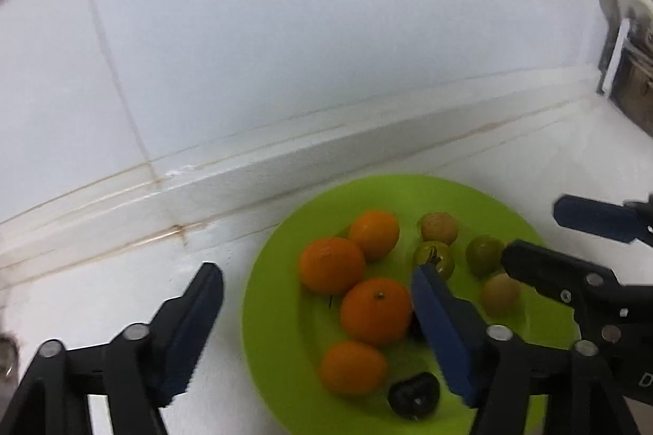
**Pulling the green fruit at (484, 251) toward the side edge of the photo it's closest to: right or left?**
right

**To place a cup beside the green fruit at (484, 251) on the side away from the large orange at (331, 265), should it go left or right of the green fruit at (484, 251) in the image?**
right

